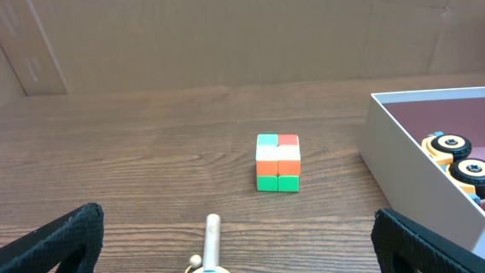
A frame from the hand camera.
narrower than 6.5 cm, the colour cube @ <277, 147>? Answer: yes
Give the depth of the colour cube @ <277, 147> relative to the camera. (Unit: centimetres) A rough figure will do. Number only. Answer: 32
